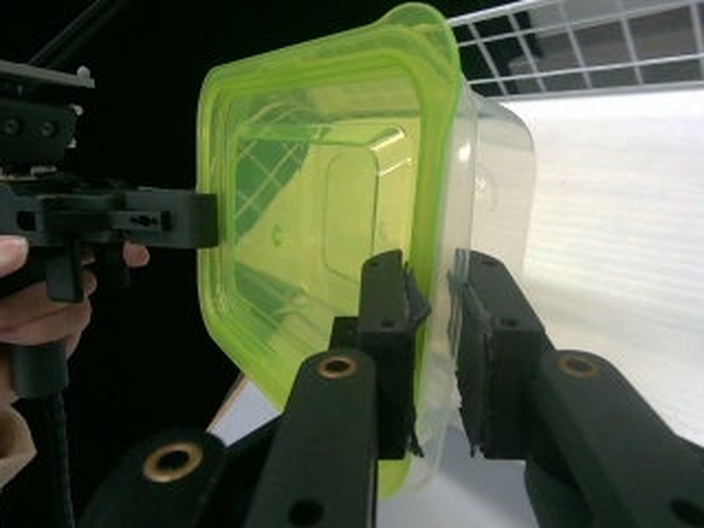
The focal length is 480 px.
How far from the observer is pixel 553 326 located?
36.6 cm

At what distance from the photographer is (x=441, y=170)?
0.092 m

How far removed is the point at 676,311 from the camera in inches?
12.29

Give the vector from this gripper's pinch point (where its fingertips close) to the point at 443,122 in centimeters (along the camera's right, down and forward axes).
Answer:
(0.0, -3.6, -2.0)

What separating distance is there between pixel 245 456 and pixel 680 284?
1.174 feet

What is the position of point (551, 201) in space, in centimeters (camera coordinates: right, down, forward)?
(18.2, -5.7, 42.3)

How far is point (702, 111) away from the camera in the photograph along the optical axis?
373mm

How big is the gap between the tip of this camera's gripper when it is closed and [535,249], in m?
0.334

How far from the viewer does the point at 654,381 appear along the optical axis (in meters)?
0.298

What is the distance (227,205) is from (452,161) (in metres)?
0.156

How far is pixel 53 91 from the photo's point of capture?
0.251 m

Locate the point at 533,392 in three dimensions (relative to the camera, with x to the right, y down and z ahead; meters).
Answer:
(0.026, 0.019, 0.067)

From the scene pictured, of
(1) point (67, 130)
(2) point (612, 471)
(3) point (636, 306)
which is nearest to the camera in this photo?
(2) point (612, 471)

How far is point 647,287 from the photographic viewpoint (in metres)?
0.334

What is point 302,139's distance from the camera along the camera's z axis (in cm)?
18.9

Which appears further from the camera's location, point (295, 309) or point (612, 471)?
point (295, 309)

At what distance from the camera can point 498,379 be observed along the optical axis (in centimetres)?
7.2

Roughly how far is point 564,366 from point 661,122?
423 millimetres

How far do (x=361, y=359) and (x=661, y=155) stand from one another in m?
0.410

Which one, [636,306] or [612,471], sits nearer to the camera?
[612,471]

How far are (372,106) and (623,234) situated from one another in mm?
294

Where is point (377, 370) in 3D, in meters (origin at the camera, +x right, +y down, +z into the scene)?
(0.004, 0.017, 0.075)

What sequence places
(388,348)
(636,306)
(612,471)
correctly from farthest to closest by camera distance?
(636,306) > (388,348) > (612,471)

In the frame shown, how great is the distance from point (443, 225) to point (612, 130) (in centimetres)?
40.4

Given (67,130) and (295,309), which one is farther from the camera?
(67,130)

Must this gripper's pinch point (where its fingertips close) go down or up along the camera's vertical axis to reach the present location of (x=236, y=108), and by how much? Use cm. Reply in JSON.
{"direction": "up", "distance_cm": 7.6}

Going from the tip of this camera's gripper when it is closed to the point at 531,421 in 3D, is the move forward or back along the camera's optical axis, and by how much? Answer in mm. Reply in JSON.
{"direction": "back", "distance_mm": 41}
